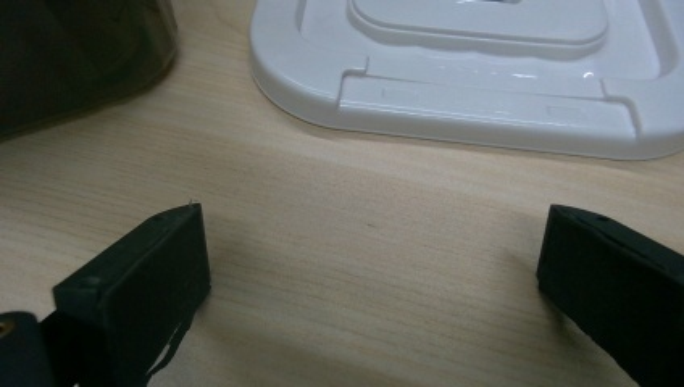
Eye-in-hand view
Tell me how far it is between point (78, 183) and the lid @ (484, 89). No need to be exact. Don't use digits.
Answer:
fourteen centimetres
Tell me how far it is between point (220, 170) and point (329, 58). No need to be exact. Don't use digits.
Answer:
five centimetres
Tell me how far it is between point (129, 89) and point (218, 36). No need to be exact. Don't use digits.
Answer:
four centimetres
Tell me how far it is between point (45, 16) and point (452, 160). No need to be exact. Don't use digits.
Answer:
twelve centimetres
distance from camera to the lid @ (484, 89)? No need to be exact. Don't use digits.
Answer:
twelve centimetres
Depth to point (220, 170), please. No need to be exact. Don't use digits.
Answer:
eleven centimetres
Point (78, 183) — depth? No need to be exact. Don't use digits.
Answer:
eleven centimetres
